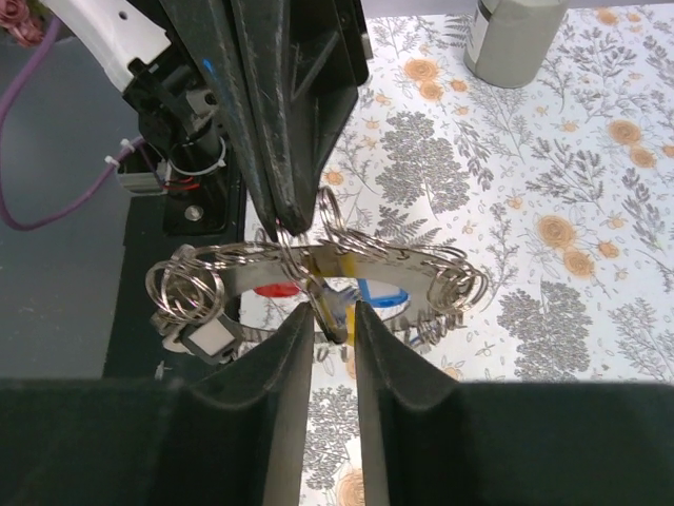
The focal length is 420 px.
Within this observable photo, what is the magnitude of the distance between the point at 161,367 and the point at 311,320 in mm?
314

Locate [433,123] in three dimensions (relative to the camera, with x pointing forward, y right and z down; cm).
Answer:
(51.4, 11.9, -16.6)

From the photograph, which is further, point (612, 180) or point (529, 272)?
point (612, 180)

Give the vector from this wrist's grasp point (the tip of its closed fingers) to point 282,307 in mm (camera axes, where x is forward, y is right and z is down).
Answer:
(261, -53, 30)

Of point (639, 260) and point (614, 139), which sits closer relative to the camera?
point (639, 260)

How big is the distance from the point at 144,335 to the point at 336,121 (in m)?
0.34

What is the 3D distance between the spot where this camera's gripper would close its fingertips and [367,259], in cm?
2.5

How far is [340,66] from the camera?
0.16 meters

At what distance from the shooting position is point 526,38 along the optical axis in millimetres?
476

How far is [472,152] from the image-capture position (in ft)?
1.61

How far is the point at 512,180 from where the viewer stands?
1.552 ft

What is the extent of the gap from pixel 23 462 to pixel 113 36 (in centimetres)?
39.5

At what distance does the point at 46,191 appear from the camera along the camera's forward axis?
0.48m

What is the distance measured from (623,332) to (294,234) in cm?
40.5

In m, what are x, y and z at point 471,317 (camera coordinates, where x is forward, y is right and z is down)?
(0.402, 0.130, 0.058)

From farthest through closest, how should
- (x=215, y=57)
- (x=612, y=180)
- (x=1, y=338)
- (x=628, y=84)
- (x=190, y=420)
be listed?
(x=628, y=84) > (x=612, y=180) > (x=1, y=338) > (x=215, y=57) > (x=190, y=420)

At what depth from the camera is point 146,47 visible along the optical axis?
1.140 feet

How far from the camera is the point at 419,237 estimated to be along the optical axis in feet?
1.45

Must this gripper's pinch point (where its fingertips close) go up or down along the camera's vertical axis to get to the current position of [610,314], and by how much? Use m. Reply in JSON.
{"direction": "down", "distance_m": 0.037}

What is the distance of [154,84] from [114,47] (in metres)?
0.04

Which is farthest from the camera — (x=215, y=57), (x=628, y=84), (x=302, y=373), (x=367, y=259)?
(x=628, y=84)

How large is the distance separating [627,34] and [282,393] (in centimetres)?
74.7

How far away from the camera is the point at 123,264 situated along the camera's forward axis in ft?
1.43

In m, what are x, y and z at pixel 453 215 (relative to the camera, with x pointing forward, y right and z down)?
(0.454, 0.127, -0.046)

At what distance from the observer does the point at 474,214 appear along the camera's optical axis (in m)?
0.45

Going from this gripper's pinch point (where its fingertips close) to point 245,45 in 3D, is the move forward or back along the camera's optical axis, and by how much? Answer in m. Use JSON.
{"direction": "back", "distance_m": 0.038}

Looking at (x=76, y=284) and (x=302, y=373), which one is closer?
(x=302, y=373)
